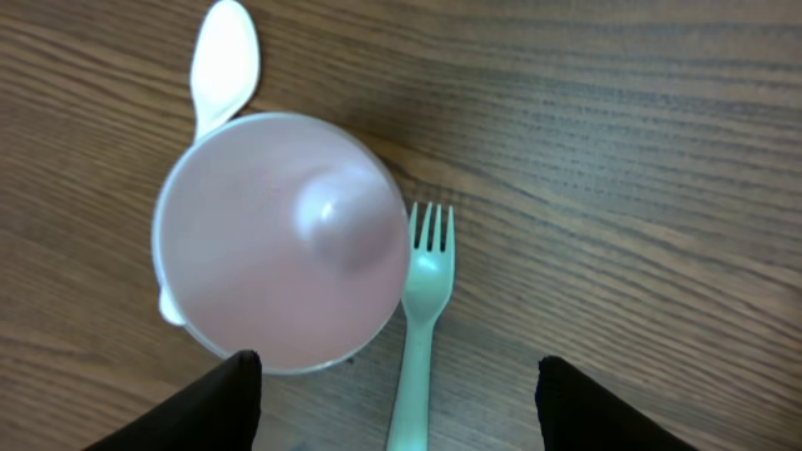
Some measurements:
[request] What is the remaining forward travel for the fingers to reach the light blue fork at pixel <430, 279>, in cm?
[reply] In the pointing direction, the distance still to close between the jaws and the light blue fork at pixel <430, 279> is 8.9 cm.
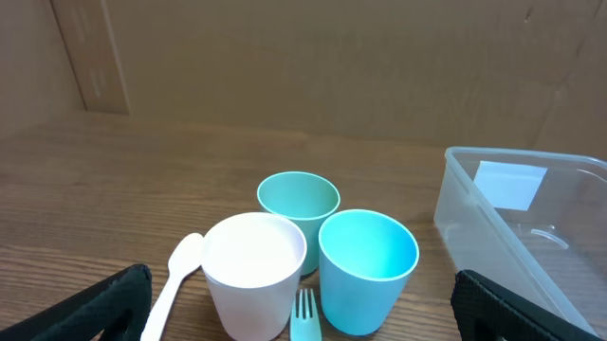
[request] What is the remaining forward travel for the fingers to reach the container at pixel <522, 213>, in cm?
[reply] In the pointing direction, the distance still to close between the jaws and the container at pixel <522, 213> is 25.3 cm.
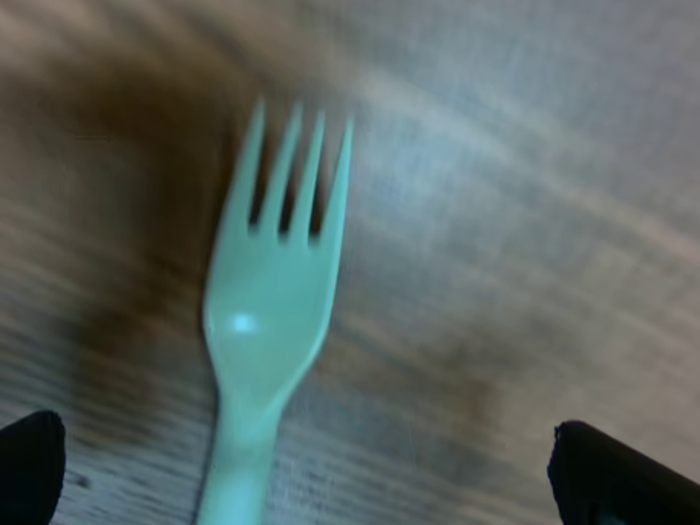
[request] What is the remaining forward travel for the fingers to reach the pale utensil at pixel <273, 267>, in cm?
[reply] In the pointing direction, the distance still to close between the jaws and the pale utensil at pixel <273, 267> is 2.1 cm.
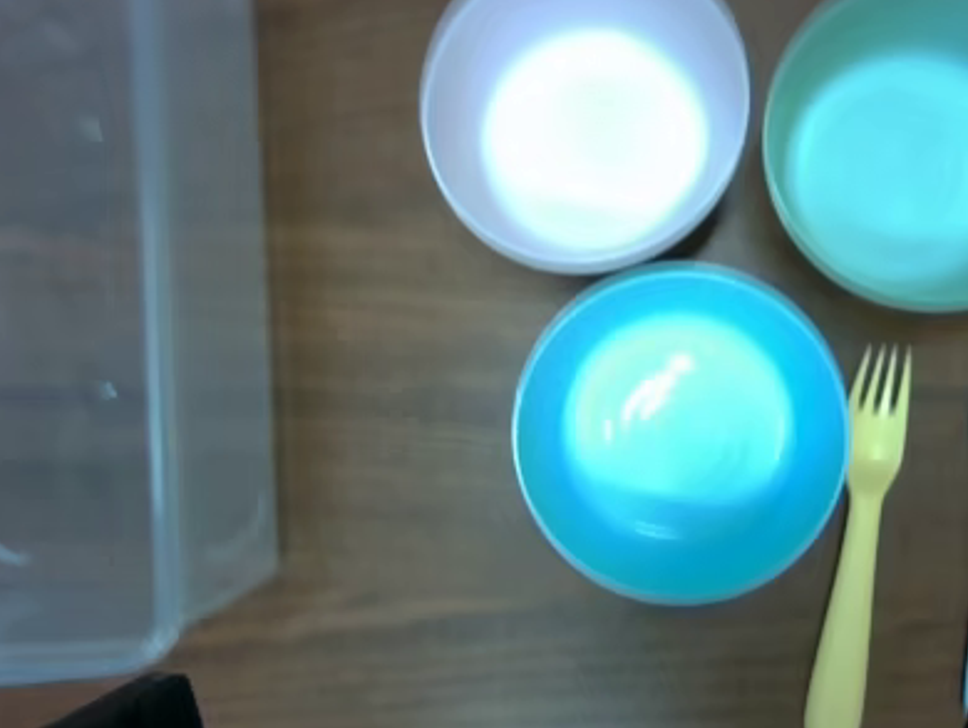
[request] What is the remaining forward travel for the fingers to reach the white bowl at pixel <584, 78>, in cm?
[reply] In the pointing direction, the distance still to close between the jaws and the white bowl at pixel <584, 78> is 28.9 cm.
